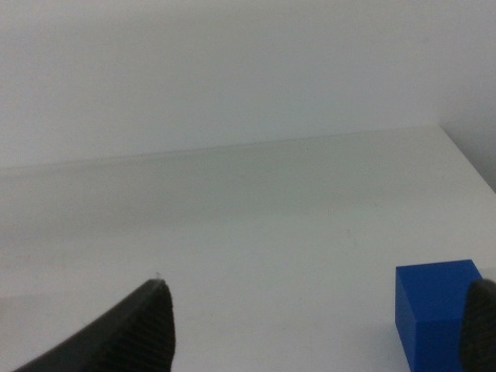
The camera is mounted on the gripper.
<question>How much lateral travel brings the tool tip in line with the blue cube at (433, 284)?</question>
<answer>I'd say 3.1in right.</answer>
